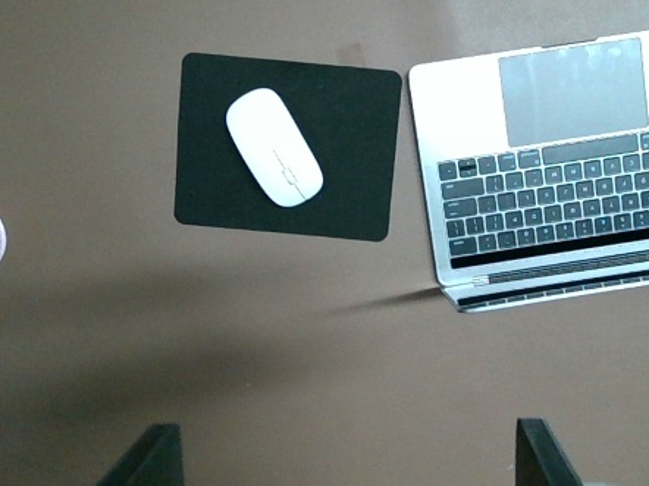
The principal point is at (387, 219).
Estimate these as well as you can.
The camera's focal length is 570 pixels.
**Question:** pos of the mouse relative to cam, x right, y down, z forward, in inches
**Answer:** (-4.2, -2.7, 20.3)

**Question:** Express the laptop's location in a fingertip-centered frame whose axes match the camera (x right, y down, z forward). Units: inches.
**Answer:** (7.6, -4.6, 14.7)

